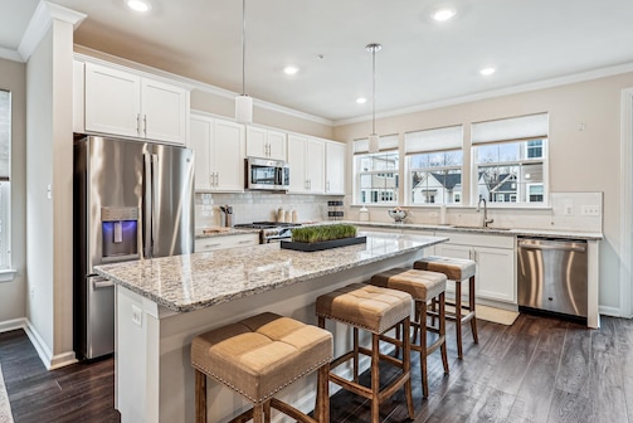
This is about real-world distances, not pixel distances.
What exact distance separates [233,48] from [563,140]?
3869 millimetres

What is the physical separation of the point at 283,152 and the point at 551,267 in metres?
3.60

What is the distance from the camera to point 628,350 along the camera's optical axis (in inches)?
118

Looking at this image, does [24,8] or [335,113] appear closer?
[24,8]

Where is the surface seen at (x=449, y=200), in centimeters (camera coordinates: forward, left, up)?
(504, -195, 17)

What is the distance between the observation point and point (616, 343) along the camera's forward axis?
10.3ft

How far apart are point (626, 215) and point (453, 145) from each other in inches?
81.9

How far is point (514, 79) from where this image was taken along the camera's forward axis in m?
4.12

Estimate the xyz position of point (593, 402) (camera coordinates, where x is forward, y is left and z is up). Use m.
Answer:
(2.24, -1.76, -1.21)

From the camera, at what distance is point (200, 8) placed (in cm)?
256

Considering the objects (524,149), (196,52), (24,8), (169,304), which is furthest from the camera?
(524,149)

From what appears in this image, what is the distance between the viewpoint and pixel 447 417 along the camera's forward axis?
2090 millimetres

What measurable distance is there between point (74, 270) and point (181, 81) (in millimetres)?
2423

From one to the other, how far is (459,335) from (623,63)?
11.1ft

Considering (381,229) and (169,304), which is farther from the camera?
(381,229)

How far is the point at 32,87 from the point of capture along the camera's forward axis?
315cm

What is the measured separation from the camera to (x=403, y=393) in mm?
2332

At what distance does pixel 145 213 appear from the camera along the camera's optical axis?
2.93 m

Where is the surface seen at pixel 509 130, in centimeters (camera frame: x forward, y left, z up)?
(448, -251, 107)

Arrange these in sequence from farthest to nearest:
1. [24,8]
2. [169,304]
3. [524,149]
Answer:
[524,149] > [24,8] > [169,304]

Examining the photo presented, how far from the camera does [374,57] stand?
11.4ft

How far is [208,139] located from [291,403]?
312cm

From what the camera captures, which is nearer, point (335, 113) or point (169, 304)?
point (169, 304)
